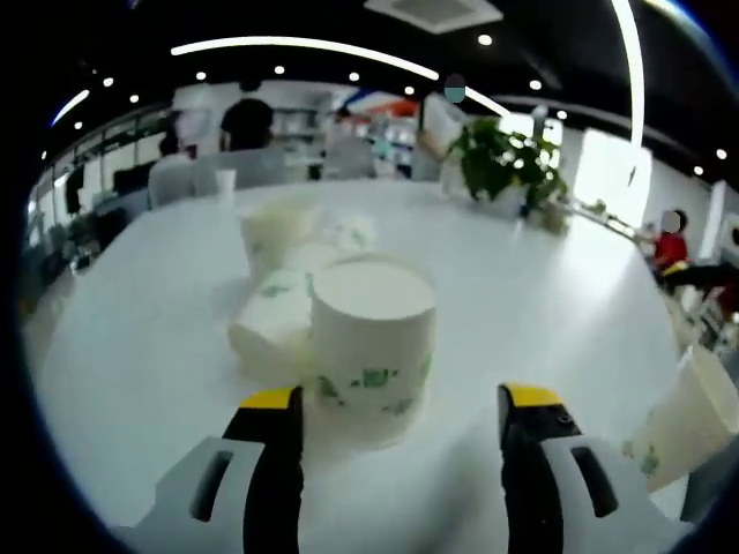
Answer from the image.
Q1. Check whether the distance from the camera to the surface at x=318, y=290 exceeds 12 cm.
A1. No

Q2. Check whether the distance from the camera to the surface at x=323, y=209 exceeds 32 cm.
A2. Yes

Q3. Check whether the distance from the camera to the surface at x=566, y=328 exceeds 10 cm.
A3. Yes

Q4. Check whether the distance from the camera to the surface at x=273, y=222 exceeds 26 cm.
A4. No

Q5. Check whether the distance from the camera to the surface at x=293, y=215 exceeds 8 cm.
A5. Yes

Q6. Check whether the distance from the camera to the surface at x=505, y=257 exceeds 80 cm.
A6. No

